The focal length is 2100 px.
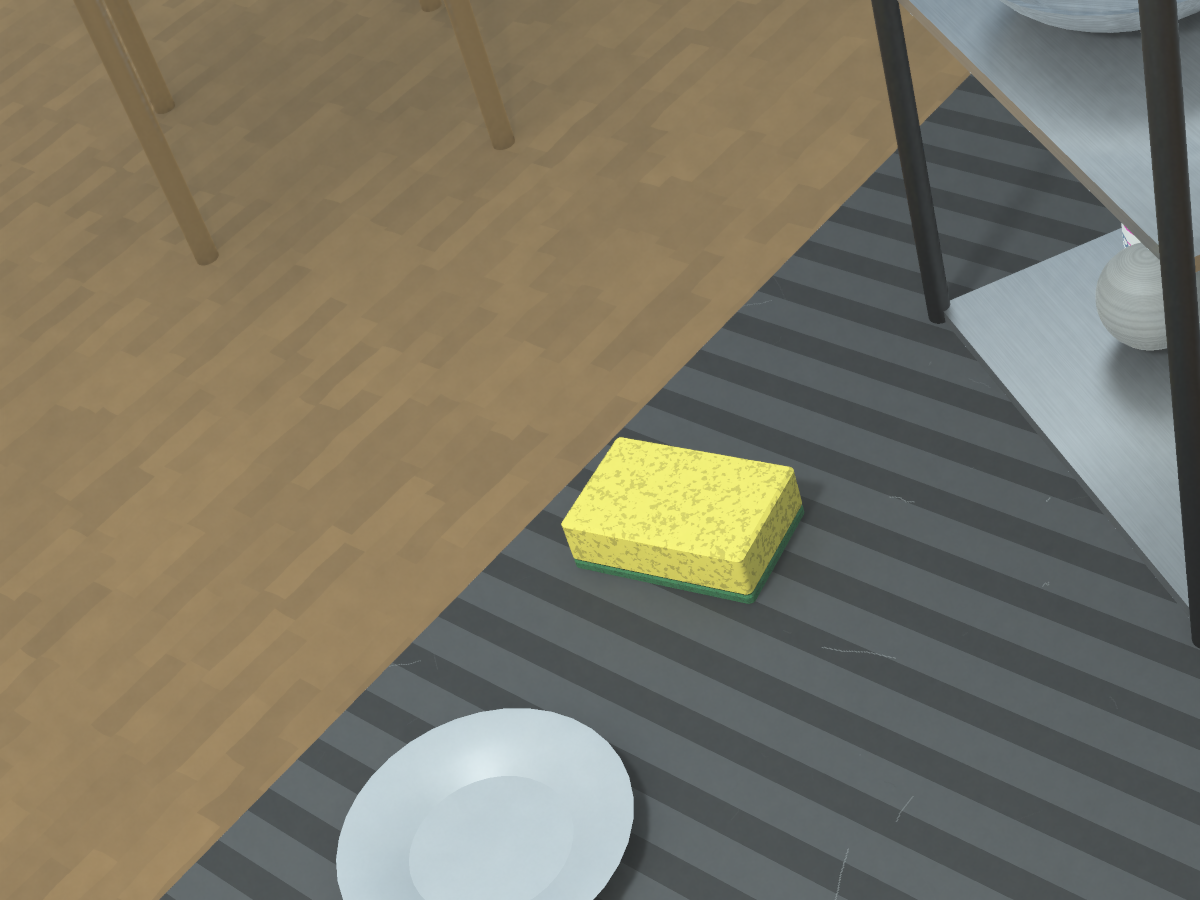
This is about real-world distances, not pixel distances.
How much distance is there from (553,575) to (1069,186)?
39.6cm

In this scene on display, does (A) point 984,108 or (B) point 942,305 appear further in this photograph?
(A) point 984,108

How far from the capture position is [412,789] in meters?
1.012

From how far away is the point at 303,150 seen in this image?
263.4 cm

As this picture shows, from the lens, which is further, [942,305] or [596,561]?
[942,305]

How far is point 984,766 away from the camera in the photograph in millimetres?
953

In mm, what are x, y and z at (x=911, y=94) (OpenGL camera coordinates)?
(160, 183, -1081)

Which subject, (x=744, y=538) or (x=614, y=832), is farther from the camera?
(x=744, y=538)

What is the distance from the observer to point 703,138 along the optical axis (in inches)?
96.05

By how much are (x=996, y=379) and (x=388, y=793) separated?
1.288 feet

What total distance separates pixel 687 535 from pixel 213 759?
0.971 m

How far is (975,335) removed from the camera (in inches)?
45.42

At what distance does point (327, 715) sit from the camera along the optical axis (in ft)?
6.290

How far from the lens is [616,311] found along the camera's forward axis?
2244 mm

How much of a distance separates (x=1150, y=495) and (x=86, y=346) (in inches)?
65.08

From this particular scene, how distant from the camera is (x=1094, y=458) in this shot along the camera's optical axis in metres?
1.064

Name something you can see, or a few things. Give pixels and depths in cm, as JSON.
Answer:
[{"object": "sponge", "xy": [684, 519], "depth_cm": 106.7}]

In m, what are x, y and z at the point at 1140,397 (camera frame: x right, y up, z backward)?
(0.279, 0.027, -1.088)
